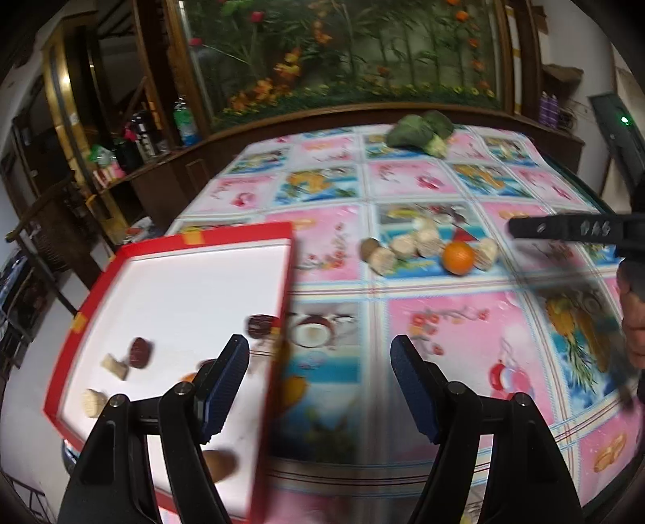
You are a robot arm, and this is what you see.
For the brownish round fruit at (220, 464) and the brown round fruit at (369, 248), which is farther from the camera? Return JSON.
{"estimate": "brown round fruit"}
Length of the straight line joining the leafy green vegetable at (419, 129) and the brown round fruit at (369, 248)? Answer in cm. Return JSON.
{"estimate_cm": 32.5}
Distance from camera: which is greater, the worktop at (444, 331) or the leafy green vegetable at (419, 129)? Return JSON.
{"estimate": "leafy green vegetable"}
